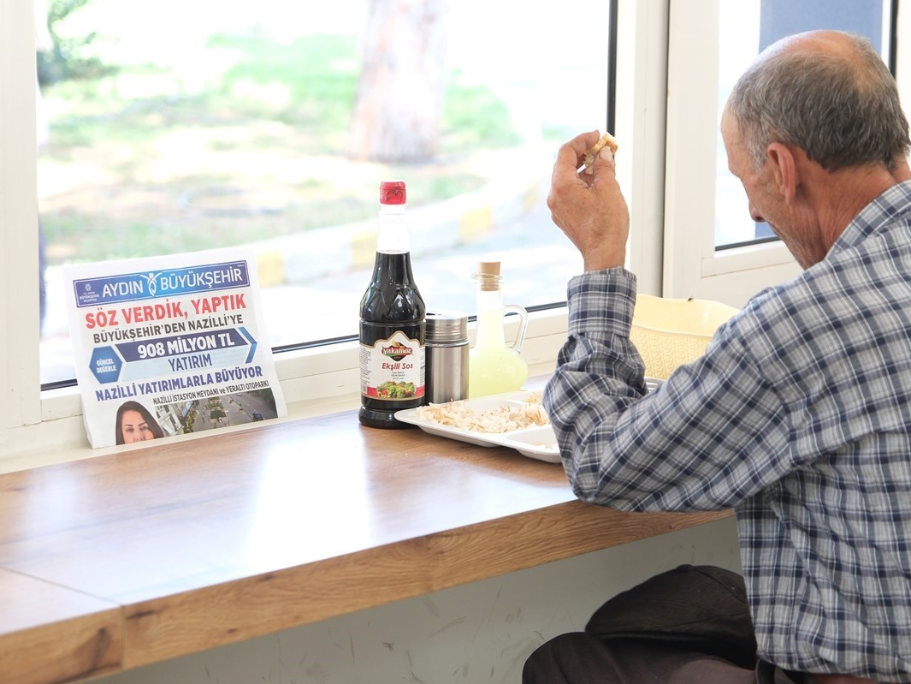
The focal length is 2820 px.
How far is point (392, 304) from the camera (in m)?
3.359
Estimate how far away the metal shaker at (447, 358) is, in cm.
341.6
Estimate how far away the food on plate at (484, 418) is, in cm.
334.7
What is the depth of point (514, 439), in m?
3.271
